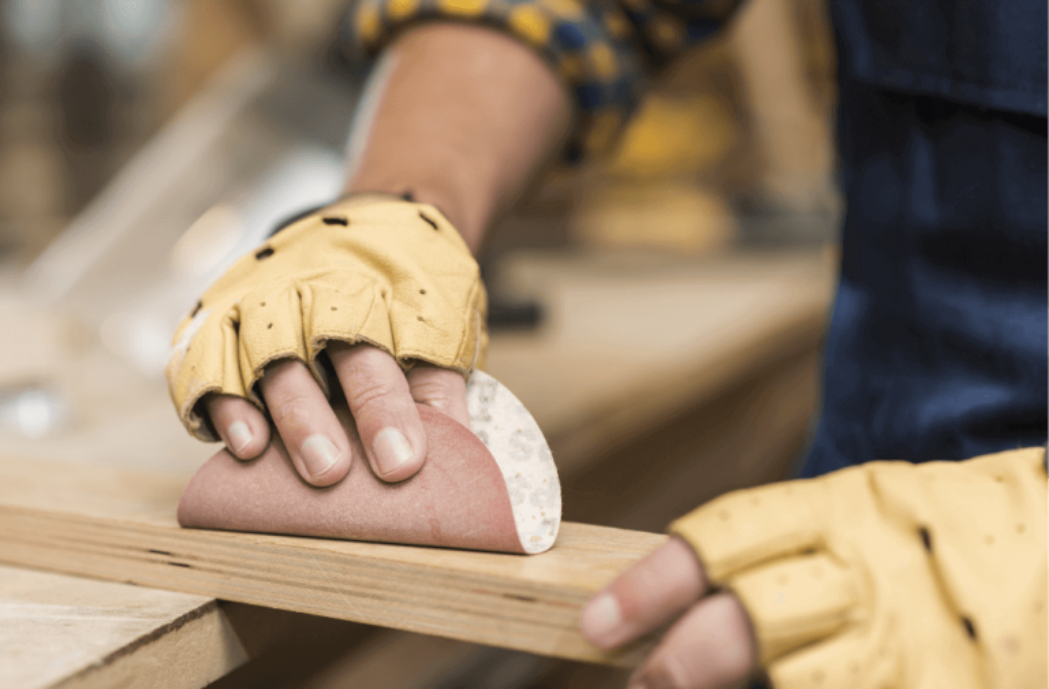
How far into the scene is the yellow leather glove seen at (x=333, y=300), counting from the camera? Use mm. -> approx. 360 millimeters
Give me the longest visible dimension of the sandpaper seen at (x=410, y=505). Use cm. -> approx. 11.7 centimeters
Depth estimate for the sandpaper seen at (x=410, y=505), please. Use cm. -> approx. 35.2 centimeters
